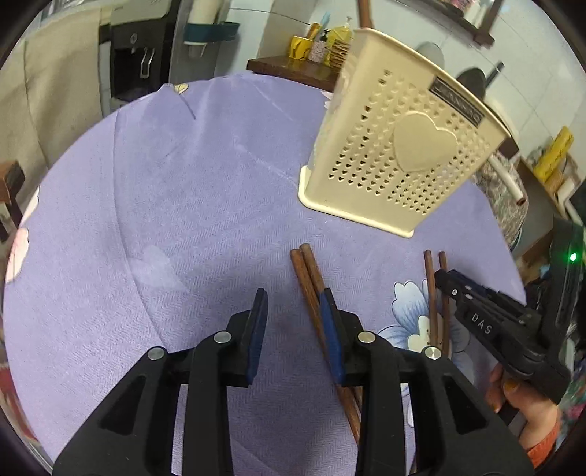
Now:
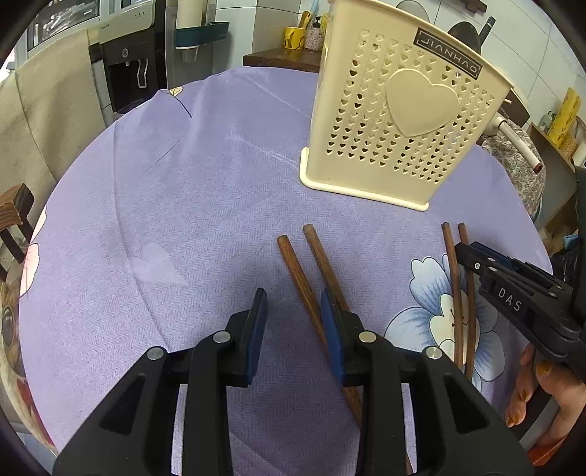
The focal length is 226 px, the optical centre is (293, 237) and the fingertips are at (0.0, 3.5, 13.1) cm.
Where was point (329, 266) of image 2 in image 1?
[322, 284]
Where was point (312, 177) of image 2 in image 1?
[310, 197]
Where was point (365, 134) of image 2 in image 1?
[367, 165]
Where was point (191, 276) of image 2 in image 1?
[192, 283]
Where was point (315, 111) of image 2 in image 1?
[324, 136]
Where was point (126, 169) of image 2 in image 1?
[127, 164]
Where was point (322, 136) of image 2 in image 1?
[327, 162]
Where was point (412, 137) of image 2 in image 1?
[409, 172]
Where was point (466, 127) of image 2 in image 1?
[459, 168]
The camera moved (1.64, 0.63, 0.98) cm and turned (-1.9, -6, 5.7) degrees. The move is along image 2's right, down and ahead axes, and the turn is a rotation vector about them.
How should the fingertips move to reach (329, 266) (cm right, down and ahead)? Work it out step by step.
In image 1: (322, 284)
Lens distortion: small
Without the rotation = (322, 284) rotated by (1.9, 6, -5.7) degrees = (350, 273)
Disparity in x = 350 - 329 = 21 px
Pixels from centre = 350 - 293 = 57 px
Depth = (focal length × move right - pixels from centre × move ahead) / disparity = (226 × 1.64 - 57 × 0.98) / 21 = (370.64 - 55.86) / 21 = 314.78 / 21 = 15.0 cm
Right of the camera = (x - centre x) × depth / focal length = (329 - 293) × 15.0 / 226 = 2.4 cm
Down from the camera = (y - centre y) × depth / focal length = (266 - 237) × 15.0 / 226 = 1.9 cm
Offset = (right, down, depth) - fingertips = (2.4, 1.9, 15.0) - (0.0, 3.5, 13.1) = (2.4, -1.6, 1.9) cm
Between the fingers? no
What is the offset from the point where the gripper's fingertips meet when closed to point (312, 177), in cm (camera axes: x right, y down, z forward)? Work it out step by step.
In image 1: (310, 197)
Lens distortion: small
Without the rotation = (310, 197) rotated by (1.9, 6, -5.7) degrees = (330, 186)
Disparity in x = 330 - 312 = 18 px
Pixels from centre = 330 - 293 = 37 px
Depth = (focal length × move right - pixels from centre × move ahead) / disparity = (226 × 1.64 - 37 × 0.98) / 18 = (370.64 - 36.26) / 18 = 334.38 / 18 = 18.6 cm
Right of the camera ≈ 1.7 cm
Down from the camera ≈ -5.1 cm
Offset = (right, down, depth) - fingertips = (1.7, -5.1, 18.6) - (0.0, 3.5, 13.1) = (1.7, -8.6, 5.5) cm
Between the fingers? no
